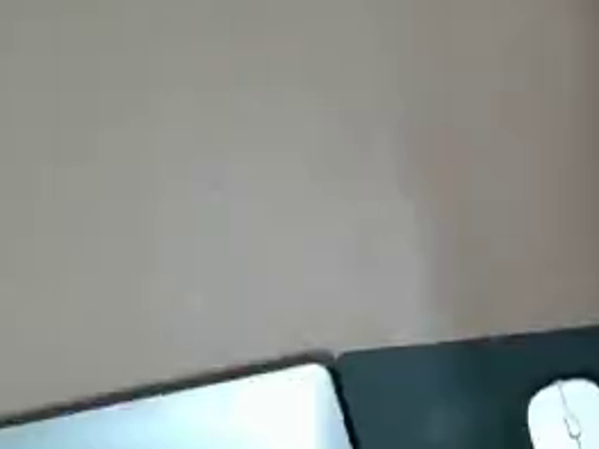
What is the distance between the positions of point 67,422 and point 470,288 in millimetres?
287

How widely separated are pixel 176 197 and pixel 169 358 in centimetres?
11.1

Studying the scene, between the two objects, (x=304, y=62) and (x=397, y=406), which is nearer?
(x=304, y=62)

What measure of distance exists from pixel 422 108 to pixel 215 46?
0.130m

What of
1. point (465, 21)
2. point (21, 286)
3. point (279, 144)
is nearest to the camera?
point (465, 21)

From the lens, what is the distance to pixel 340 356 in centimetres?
59.2

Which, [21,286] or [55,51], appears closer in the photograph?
[55,51]

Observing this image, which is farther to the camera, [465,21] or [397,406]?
[397,406]

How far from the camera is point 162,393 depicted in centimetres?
61.4

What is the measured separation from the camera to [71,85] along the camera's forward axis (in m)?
0.579

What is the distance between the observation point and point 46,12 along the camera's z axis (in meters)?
0.571

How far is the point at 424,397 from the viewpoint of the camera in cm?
58.8

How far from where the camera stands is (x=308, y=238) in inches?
22.70

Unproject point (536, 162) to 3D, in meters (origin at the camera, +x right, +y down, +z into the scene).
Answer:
(0.148, -0.039, 0.541)

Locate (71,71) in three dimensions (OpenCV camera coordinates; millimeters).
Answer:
(-135, -92, 577)

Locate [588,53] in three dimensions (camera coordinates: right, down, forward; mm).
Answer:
(174, -104, 521)

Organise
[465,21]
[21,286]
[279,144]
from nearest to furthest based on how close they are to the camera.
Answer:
[465,21]
[279,144]
[21,286]

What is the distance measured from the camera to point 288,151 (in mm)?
566

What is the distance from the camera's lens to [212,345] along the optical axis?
60.5 cm

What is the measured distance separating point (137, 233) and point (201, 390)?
0.365 feet

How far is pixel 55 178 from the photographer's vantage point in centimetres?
59.5

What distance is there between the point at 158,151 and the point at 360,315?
16.4 centimetres

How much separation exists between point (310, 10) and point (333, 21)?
15 mm
